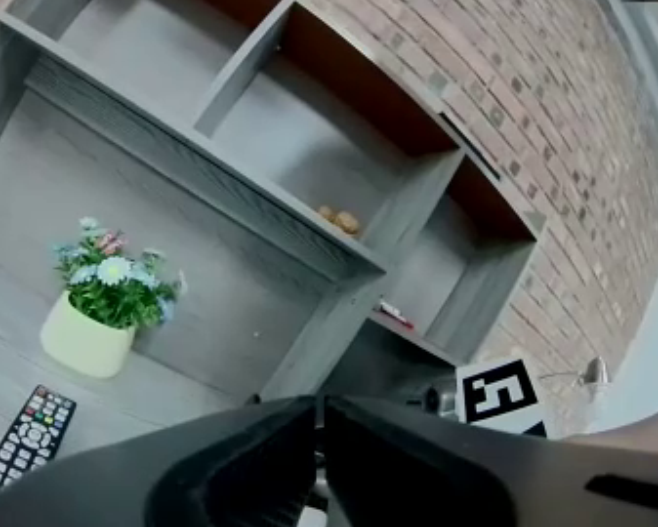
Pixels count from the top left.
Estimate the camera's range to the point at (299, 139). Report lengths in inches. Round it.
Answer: 18 inches
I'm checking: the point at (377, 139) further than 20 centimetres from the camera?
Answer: Yes
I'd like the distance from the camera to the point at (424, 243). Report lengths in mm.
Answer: 561 millimetres
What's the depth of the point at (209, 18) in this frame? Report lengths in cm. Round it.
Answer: 36 centimetres
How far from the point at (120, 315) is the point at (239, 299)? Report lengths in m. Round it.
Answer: 0.19 metres
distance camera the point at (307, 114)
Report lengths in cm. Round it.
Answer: 44 centimetres
